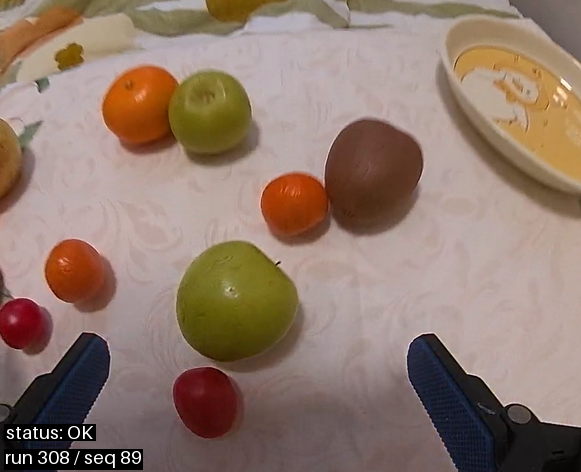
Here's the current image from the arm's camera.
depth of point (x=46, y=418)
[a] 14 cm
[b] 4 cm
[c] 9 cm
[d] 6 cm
d

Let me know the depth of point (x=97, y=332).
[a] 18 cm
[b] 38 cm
a

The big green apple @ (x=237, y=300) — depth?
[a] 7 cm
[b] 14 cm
b

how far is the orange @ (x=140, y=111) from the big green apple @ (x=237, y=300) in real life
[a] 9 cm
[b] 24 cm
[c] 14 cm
c

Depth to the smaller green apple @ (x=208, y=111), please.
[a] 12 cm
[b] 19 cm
b

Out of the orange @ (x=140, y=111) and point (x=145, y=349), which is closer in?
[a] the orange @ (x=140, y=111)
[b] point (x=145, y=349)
b

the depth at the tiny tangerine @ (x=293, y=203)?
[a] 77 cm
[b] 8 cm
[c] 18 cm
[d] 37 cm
c

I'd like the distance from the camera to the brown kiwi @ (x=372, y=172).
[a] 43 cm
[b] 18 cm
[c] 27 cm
b

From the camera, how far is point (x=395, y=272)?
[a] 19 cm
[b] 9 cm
a

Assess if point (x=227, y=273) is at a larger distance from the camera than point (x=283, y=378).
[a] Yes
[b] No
b

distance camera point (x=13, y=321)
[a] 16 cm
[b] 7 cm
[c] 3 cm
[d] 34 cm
a

